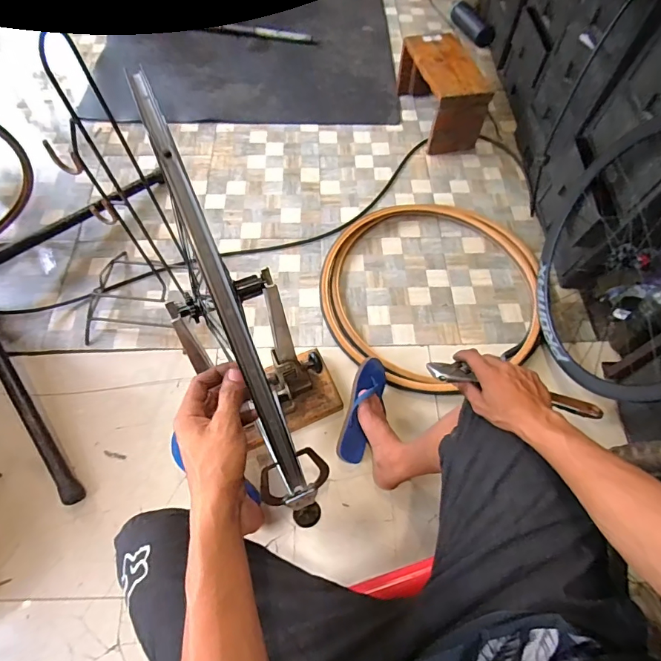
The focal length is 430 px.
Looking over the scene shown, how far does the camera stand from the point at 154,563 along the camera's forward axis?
0.502m

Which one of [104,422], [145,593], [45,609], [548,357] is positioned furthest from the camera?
[548,357]

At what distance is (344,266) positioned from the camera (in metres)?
1.333

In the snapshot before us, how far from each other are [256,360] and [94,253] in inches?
47.57

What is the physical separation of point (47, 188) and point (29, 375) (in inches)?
25.92

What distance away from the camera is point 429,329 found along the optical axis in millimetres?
1245

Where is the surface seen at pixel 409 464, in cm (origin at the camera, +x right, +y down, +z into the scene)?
(17.1, 29.2, 92.5)

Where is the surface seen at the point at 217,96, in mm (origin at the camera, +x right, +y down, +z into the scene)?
(-457, -947, 1730)

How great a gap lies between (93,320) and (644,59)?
5.157 ft

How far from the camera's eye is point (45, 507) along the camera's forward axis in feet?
3.343

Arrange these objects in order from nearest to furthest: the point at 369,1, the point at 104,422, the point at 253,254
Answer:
1. the point at 104,422
2. the point at 253,254
3. the point at 369,1

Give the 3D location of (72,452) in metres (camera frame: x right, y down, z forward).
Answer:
(-0.643, 0.305, 1.063)

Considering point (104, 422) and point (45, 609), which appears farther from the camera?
point (104, 422)

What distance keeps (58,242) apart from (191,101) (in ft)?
2.580

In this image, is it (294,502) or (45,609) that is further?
(45,609)

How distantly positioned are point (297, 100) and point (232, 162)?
1.770ft

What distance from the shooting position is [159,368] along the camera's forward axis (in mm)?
1114

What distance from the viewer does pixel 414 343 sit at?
1.218 metres

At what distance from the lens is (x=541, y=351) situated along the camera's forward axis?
120.2cm

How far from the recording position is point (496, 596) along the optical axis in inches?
18.25

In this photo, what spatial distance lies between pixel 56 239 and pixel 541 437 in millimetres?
1498

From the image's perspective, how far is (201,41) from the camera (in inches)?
71.01
